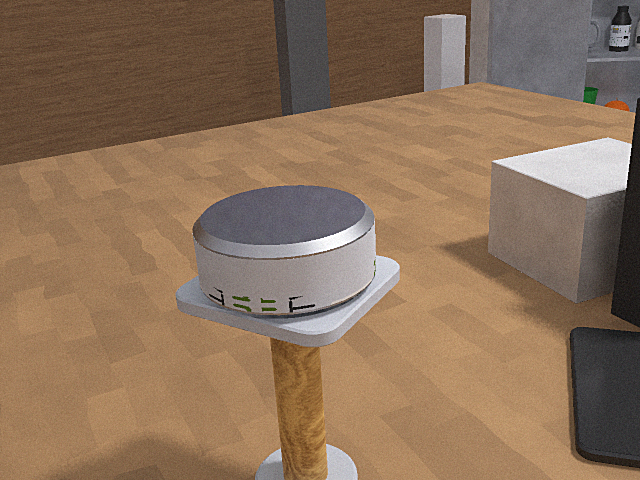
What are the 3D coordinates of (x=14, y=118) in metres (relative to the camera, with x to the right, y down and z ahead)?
(-1.328, -0.528, 2.993)

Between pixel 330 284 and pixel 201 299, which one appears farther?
pixel 201 299

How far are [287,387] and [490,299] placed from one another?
0.276 m

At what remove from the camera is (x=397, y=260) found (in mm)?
653

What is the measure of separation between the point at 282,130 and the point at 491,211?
57.4 centimetres

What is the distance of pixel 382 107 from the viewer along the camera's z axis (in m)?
1.259

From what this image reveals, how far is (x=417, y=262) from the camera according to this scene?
0.646 meters

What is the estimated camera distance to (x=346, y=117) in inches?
47.35

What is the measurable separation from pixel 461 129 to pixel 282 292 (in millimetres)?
851

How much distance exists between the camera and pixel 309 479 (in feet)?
1.217

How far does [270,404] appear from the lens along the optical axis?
45.8cm

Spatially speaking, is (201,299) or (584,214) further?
(584,214)

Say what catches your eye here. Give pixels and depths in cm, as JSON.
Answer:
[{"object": "can", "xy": [285, 250], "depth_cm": 28.5}]

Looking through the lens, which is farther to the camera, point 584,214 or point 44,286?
point 44,286

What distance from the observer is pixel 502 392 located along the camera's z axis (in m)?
0.456

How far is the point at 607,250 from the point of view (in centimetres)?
55.0

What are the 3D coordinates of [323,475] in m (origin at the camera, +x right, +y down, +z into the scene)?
(0.002, 0.129, 0.376)

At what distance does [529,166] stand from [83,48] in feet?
9.459
